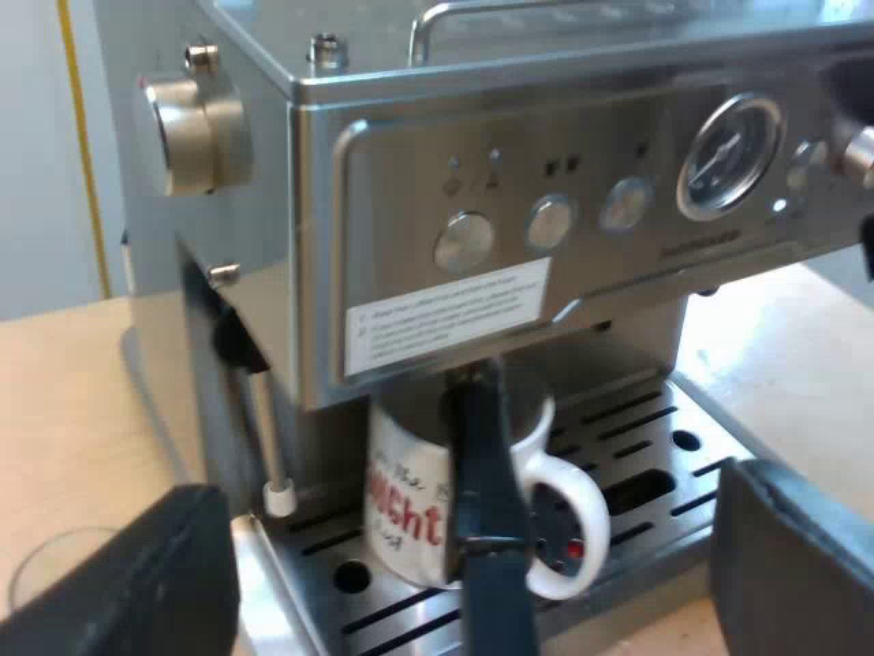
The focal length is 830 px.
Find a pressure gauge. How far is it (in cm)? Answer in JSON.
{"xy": [732, 153], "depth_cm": 27.8}
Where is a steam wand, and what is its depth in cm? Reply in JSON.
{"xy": [266, 424], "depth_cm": 36.2}
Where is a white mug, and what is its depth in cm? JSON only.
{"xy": [410, 499], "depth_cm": 36.1}
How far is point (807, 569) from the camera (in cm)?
9.3
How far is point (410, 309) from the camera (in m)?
0.235
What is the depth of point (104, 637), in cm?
7.9
